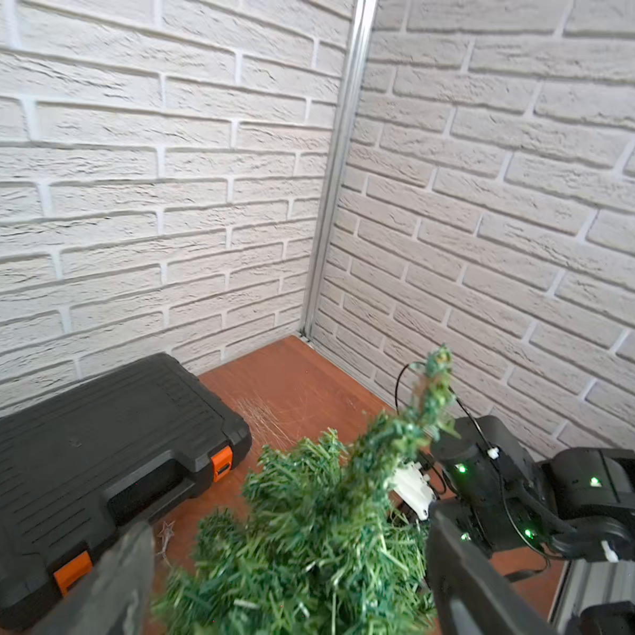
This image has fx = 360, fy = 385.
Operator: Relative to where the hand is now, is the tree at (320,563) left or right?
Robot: right
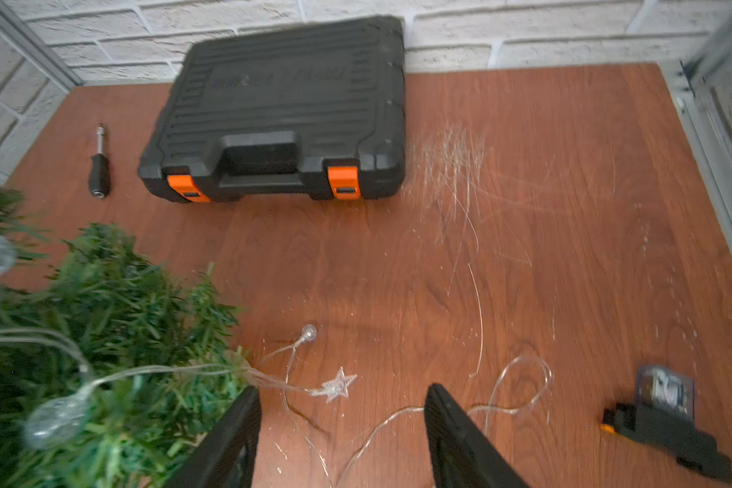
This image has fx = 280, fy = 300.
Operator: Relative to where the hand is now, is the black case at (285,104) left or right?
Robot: left
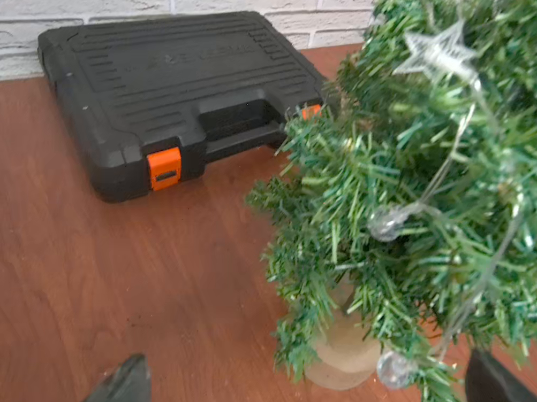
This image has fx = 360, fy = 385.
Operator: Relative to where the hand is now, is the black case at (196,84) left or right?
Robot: left
